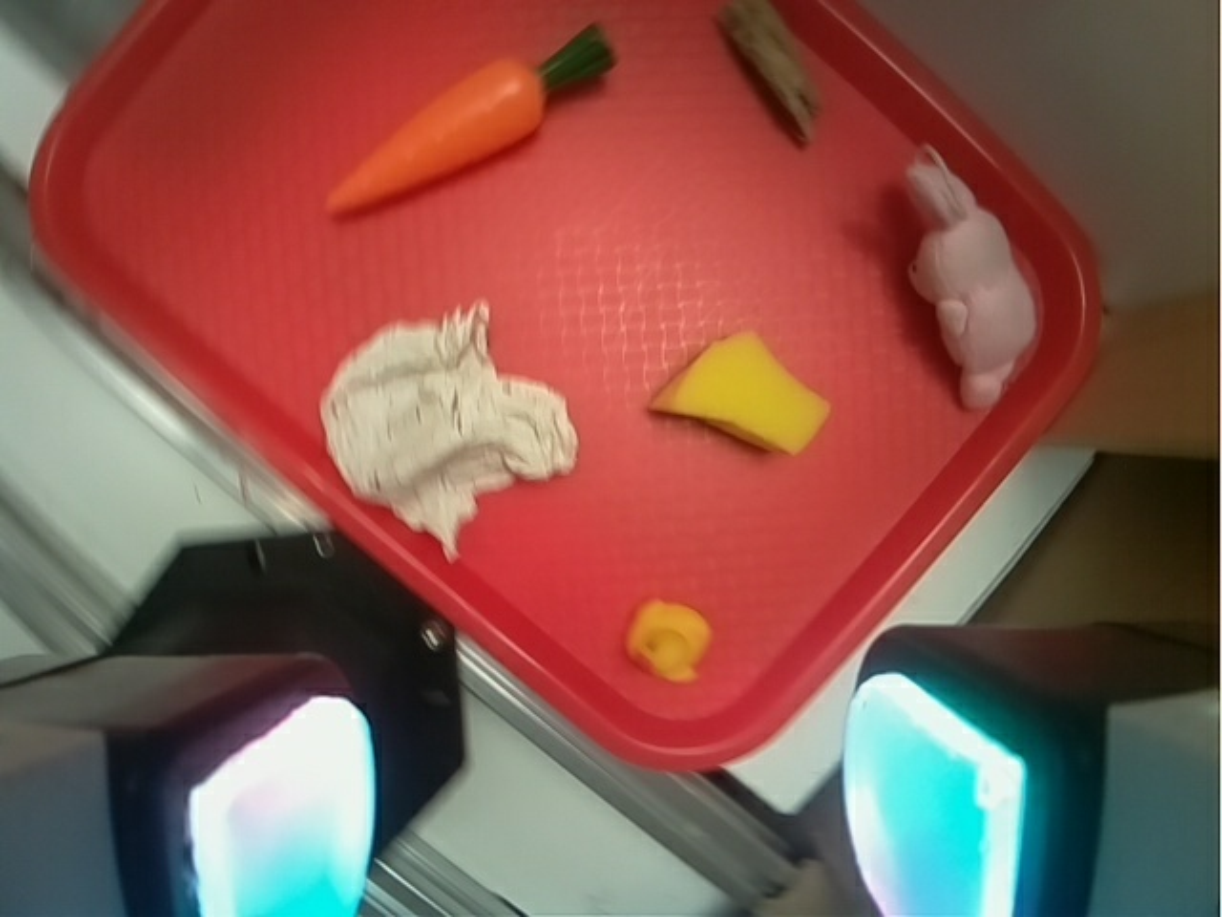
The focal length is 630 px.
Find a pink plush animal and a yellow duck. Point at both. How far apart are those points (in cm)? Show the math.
Pink plush animal: at (965, 272), depth ≈ 24.8 cm
Yellow duck: at (669, 635), depth ≈ 26.2 cm
Offset across the image ≈ 19.1 cm
Depth offset = 26.2 - 24.8 = 1.4 cm
Total distance = √(offset across the image² + depth offset²) = √(19.1² + 1.4²) = 19.2 cm
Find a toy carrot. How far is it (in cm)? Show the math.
Pixel: (482, 115)
Opposite edges: (326, 204), (606, 44)
Size in the image = √((606 - 326)² + (204 - 44)²) = 322 px
Physical size ≈ 13.3 cm
Depth = focal length × physical size / size in the image = 630 × 13.3 / 322 = 26.0 cm
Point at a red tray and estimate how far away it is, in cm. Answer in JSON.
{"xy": [659, 224], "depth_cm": 26.8}
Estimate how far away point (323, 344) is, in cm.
26.6
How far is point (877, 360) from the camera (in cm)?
27.6
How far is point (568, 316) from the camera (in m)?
0.27
